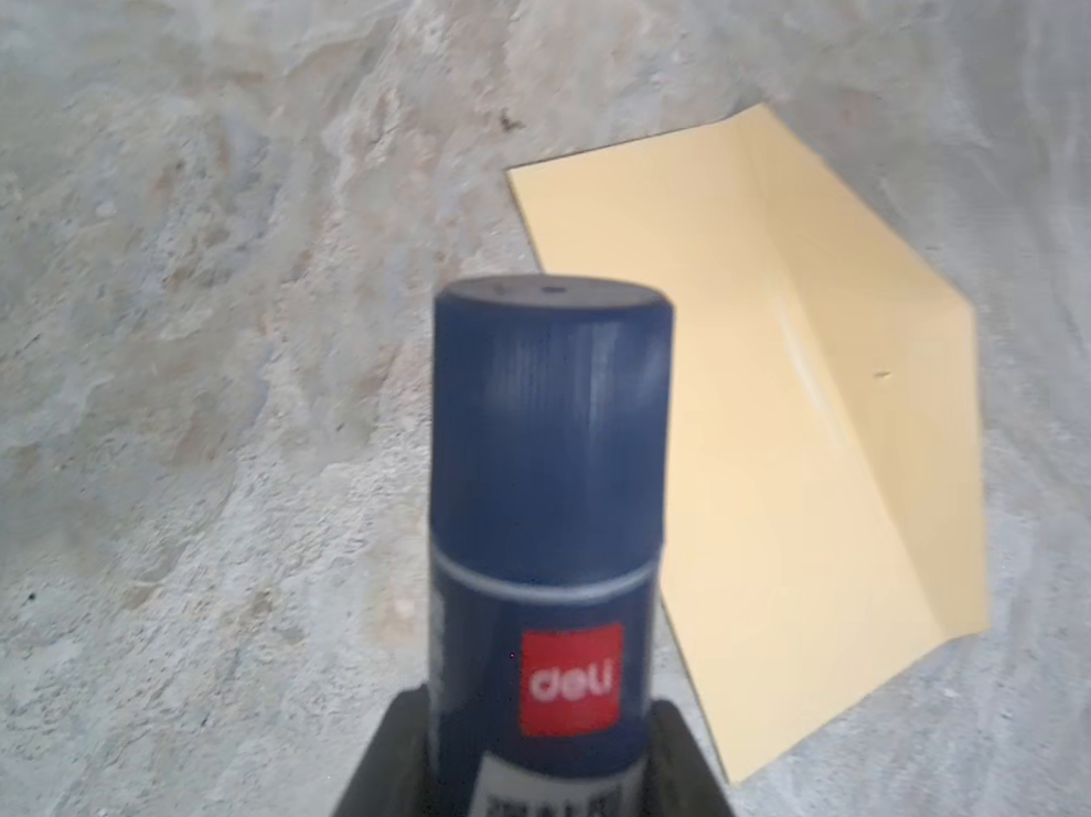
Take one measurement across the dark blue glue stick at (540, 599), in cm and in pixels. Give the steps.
Physical size ≈ 2.2 cm
Opposite edges: (431, 597), (654, 602)
Size in pixels = √((654 − 431)² + (602 − 597)²) = 223 px
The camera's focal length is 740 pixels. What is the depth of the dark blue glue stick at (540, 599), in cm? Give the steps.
Depth = focal length × physical size ÷ size in pixels = 740 × 2.2 ÷ 223 = 7.3 cm
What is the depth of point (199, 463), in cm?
23.0
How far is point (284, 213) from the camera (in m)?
0.261
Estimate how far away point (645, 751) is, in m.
0.077
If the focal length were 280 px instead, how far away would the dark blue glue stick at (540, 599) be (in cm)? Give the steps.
Depth = focal length × physical size ÷ size in pixels = 280 × 2.2 ÷ 223 = 2.8 cm
